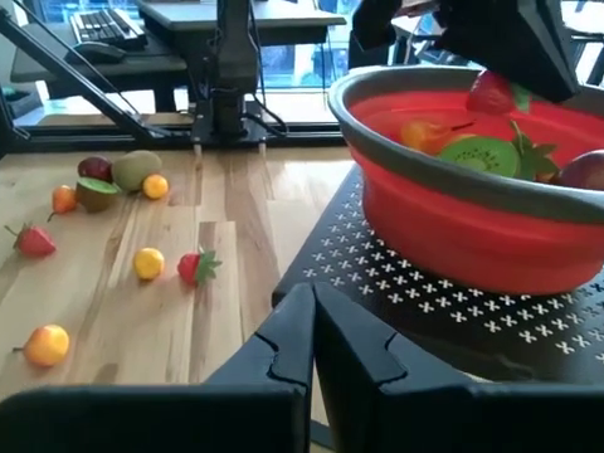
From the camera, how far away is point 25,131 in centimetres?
64.4

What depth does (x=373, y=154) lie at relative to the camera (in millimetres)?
189

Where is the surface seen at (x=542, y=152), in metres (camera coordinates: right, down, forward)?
(0.144, -0.044, 0.251)

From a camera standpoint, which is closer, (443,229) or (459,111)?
(443,229)

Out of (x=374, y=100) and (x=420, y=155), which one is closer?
(x=420, y=155)

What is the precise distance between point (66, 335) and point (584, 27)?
9.874 ft

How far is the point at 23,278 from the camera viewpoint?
397mm

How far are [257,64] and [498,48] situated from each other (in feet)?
1.441

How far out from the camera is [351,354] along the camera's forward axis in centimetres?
6.9

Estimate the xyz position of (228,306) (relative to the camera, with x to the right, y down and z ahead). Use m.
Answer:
(-0.071, 0.077, 0.388)

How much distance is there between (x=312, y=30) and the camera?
1.034 metres

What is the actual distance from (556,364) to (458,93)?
203 mm

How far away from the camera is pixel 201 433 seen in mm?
35

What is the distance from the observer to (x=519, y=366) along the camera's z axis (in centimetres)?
18.8

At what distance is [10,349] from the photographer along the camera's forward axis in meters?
0.328

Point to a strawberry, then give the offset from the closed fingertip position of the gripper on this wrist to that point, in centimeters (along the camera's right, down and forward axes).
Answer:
(492,92), offset (12.1, -10.7, 16.5)

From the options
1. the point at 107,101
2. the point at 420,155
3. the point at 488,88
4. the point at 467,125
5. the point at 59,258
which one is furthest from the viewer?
the point at 107,101

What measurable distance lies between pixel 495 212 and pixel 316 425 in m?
0.206
